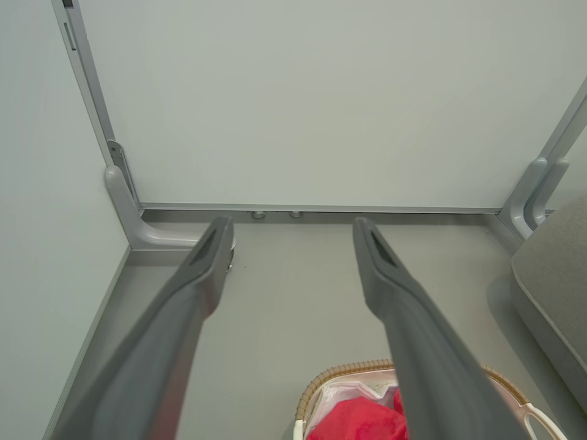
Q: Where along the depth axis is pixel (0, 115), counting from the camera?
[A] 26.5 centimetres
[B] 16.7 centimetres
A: A
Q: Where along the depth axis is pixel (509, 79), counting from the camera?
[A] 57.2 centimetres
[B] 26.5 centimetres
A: A
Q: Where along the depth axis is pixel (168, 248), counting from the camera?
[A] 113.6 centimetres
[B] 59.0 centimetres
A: B
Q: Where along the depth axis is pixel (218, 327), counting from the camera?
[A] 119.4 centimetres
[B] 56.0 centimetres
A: B
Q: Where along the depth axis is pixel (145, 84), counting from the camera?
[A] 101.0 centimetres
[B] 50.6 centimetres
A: B
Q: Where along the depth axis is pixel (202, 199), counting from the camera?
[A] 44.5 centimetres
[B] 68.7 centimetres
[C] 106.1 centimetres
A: B
